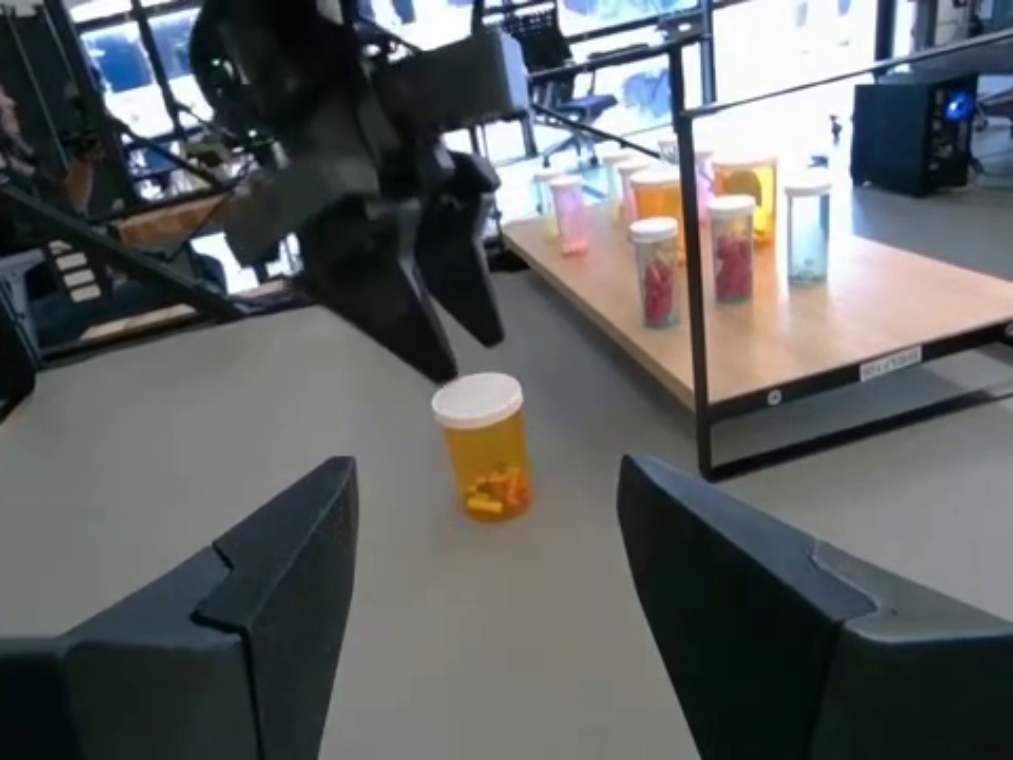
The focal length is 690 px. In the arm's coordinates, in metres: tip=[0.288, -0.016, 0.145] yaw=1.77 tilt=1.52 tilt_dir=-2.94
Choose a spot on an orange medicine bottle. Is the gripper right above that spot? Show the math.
Orange medicine bottle: at (486, 454)
Going straight down, the gripper lands: below the picture
Error right in the picture ~ -0.004 m
Error up in the picture ~ 0.202 m
Picture right, in the arm's axes = (cos(yaw), sin(yaw)) = (cos(1.77), sin(1.77)) = (-0.198, 0.980)
Picture up, in the arm's axes = (-sin(yaw), cos(yaw)) = (-0.980, -0.198)
Move = error right * picture right + error up * picture up = -0.004 * (-0.198, 0.980) + 0.202 * (-0.980, -0.198) = (-0.197, -0.044) m
New position = tip + move = (0.288, -0.016) + (-0.197, -0.044) = (0.091, -0.060) m
Length of the move = sqrt((-0.197)**2 + (-0.044)**2) = 0.202 m
Lined up (within 0.02 m)? 0.202 >= 0.02, so no
